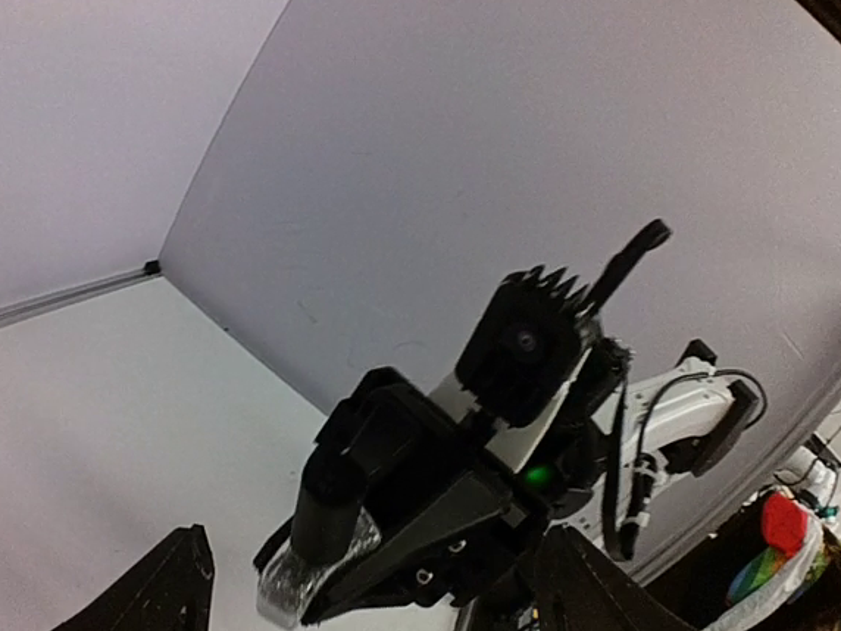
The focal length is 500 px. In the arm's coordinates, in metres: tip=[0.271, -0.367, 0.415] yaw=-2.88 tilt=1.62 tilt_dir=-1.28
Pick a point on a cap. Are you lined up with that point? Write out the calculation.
Cap: at (308, 581)
Where the gripper would land if lowered vertically: below the image
Gap right in the image ≈ -0.001 m
Gap up in the image ≈ 0.014 m
Image right, in the arm's axes = (cos(yaw), sin(yaw)) = (cos(-2.88), sin(-2.88)) = (-0.966, -0.259)
Image up, in the arm's axes = (-sin(yaw), cos(yaw)) = (0.259, -0.966)
Move = gap right × image right + gap up × image up = -0.001 × (-0.966, -0.259) + 0.014 × (0.259, -0.966) = (0.005, -0.013) m
New position = tip + move = (0.271, -0.367) + (0.005, -0.013) = (0.276, -0.380) m
Distance to move = √(0.005² + (-0.013)²) = 0.014 m
Lined up (within 0.02 m)? 0.014 < 0.02, so yes
